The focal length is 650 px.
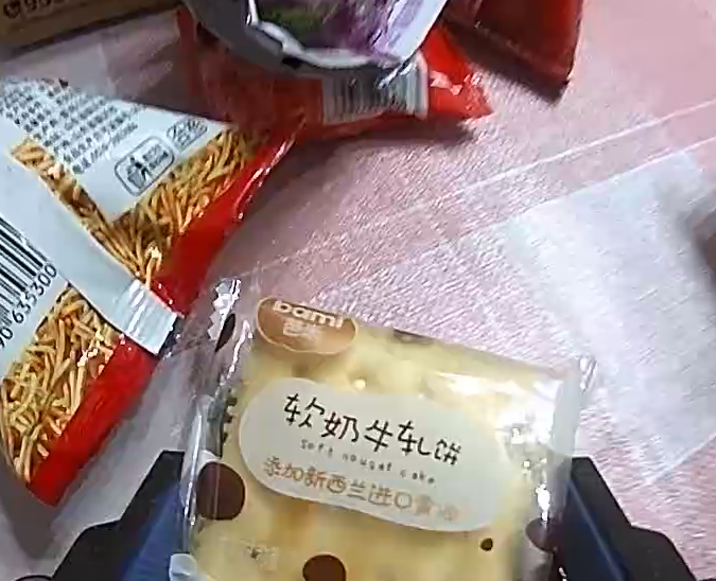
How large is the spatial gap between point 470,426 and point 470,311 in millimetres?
74

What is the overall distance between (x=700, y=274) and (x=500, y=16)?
11.4 centimetres

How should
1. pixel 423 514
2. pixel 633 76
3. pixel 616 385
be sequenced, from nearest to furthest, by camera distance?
1. pixel 423 514
2. pixel 616 385
3. pixel 633 76

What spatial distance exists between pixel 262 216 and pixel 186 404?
2.54 inches

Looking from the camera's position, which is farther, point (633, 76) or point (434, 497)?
point (633, 76)

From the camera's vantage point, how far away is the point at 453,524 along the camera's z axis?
113mm

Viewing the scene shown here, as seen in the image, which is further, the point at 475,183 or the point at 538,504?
the point at 475,183

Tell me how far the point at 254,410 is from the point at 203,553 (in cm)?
2.9

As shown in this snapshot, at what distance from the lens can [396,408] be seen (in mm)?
120

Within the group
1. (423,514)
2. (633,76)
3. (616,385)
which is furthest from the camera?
(633,76)

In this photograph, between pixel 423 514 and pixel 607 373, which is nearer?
pixel 423 514

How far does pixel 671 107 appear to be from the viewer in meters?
0.240

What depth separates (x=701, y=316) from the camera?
0.630 ft

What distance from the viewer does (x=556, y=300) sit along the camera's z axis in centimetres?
19.3

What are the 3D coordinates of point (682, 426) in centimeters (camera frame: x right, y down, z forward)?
(9.5, 4.0, 17.3)

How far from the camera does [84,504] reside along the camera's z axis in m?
0.154

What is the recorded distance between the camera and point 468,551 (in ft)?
0.366

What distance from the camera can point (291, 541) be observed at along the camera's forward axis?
113mm

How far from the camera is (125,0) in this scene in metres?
0.233

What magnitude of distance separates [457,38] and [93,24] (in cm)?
14.9

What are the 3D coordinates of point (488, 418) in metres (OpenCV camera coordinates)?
(0.025, 0.024, 0.121)

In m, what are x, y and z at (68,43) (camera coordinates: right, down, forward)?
(-0.120, -0.102, 0.238)

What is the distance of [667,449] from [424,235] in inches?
3.85
